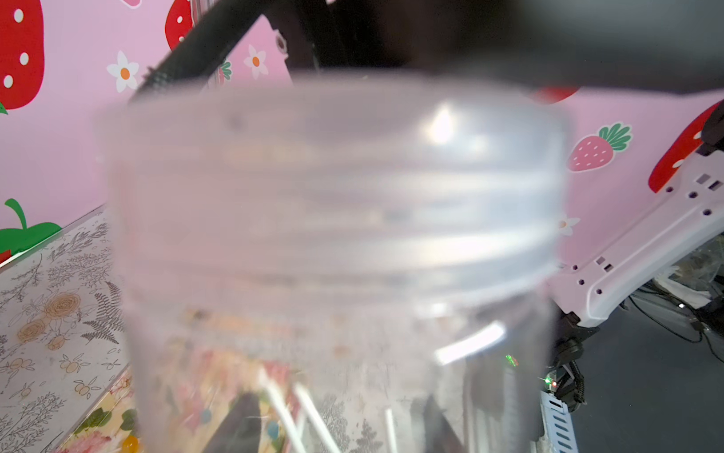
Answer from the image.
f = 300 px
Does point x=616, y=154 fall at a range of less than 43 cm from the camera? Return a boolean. False
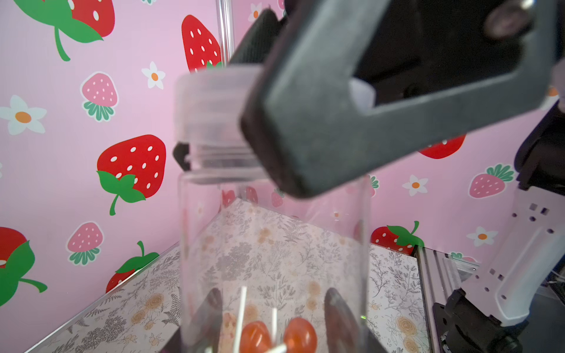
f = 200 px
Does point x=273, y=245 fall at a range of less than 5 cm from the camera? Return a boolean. False
